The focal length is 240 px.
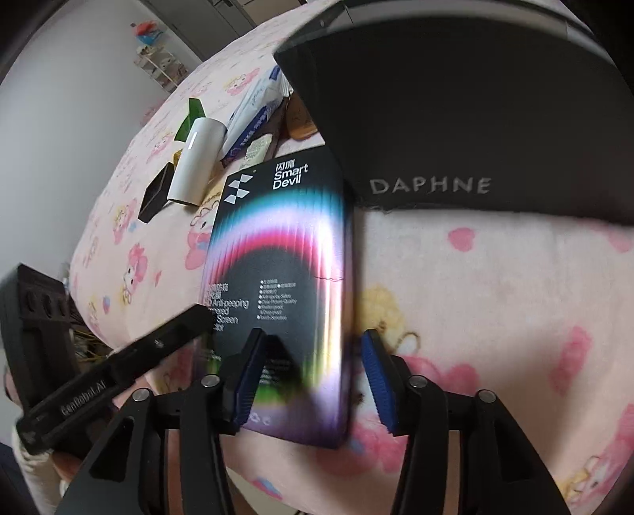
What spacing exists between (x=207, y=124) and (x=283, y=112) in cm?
8.5

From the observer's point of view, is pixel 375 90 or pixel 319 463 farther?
pixel 319 463

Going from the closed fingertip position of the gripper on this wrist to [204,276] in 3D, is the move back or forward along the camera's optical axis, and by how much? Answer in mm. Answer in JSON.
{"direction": "forward", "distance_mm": 28}

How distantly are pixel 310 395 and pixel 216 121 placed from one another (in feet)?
0.89

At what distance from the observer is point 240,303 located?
0.14 meters

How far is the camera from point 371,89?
0.245 feet

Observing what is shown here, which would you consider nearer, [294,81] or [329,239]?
[294,81]

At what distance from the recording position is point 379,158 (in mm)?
111

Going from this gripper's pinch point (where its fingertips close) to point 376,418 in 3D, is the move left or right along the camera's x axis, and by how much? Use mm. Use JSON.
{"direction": "right", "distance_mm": 28}

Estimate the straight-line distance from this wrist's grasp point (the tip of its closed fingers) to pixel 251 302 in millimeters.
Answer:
41

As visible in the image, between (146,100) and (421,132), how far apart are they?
2689mm

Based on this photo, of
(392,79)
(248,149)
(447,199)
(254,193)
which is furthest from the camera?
(248,149)

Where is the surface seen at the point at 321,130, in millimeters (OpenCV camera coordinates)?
(4, -68, 104)

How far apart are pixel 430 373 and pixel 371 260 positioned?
68 millimetres

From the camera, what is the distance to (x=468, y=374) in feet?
0.28

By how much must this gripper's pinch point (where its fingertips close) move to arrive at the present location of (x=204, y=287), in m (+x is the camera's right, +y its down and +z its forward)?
(-0.076, -0.025, 0.025)

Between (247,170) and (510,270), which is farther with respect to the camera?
(247,170)

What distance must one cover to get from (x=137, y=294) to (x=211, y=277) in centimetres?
16.3

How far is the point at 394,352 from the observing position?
4.17 inches

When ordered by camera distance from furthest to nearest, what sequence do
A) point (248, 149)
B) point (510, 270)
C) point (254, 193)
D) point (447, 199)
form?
1. point (248, 149)
2. point (254, 193)
3. point (447, 199)
4. point (510, 270)

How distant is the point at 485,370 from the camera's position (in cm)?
8.2

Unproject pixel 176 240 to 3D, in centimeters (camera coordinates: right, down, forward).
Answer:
(-14.4, -3.2, 22.6)

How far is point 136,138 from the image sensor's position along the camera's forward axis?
0.70 m

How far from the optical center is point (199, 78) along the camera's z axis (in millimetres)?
626

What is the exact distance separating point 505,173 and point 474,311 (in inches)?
2.87

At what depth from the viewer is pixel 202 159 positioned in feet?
0.72

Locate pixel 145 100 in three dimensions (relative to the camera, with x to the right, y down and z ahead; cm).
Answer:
(-161.8, -164.5, 147.5)
